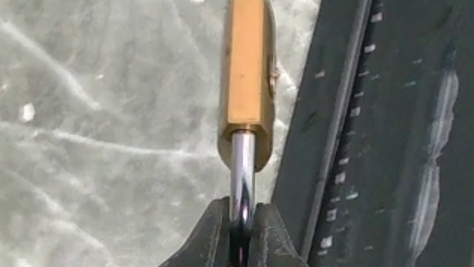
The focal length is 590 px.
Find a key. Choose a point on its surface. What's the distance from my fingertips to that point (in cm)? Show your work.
Where the fingertips would meet: at (249, 216), depth ≈ 14.9 cm
Key: at (249, 74), depth ≈ 12.0 cm
Ahead = object depth - fingertip depth = 12.0 - 14.9 = -2.9 cm
Right of the fingertips ≈ 0.1 cm
Down from the fingertips ≈ -3.2 cm
Straight-line distance = sqrt(ahead^2 + right^2 + down^2) = sqrt((-2.9)^2 + 0.1^2 + (-3.2)^2) = 4.3 cm
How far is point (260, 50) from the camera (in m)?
0.122
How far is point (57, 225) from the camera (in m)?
0.279
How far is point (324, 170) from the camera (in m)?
0.349
